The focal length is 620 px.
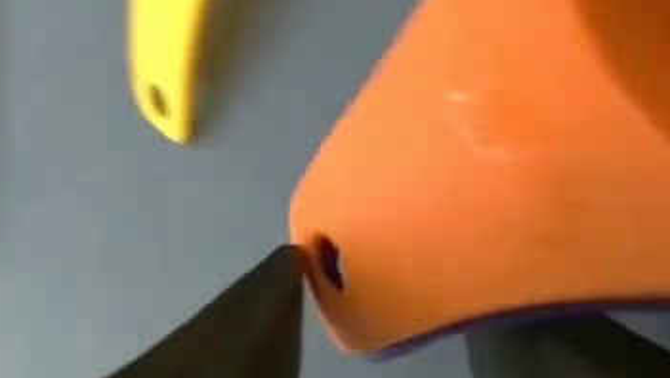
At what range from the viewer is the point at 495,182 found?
0.07 m

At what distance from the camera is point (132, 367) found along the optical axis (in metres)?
0.07

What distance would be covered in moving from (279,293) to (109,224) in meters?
0.15

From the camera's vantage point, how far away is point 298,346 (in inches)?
3.81

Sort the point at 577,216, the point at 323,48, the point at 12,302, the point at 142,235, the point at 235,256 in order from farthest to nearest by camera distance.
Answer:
1. the point at 12,302
2. the point at 142,235
3. the point at 235,256
4. the point at 323,48
5. the point at 577,216

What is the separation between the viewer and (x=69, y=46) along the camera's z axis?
23.8 cm

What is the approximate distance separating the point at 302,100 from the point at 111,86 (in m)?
0.09

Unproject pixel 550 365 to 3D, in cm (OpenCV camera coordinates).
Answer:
(2.5, 2.0, 7.3)

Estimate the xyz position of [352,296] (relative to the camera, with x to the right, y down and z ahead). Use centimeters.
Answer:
(0.2, 1.5, 9.0)

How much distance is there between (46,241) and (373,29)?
0.17 meters

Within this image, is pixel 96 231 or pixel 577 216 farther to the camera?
pixel 96 231

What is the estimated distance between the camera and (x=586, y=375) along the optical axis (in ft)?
0.21

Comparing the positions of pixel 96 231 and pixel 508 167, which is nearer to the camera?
pixel 508 167

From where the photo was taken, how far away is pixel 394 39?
14.7cm

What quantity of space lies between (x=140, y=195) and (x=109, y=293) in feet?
0.13

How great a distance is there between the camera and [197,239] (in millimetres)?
191

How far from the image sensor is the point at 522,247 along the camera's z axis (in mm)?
65

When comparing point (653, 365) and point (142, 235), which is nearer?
point (653, 365)

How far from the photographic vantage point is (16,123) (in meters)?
0.27

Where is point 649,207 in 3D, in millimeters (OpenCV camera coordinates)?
(28, 2, 55)

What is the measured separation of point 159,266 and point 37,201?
8.5cm

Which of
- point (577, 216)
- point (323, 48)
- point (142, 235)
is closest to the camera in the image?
point (577, 216)
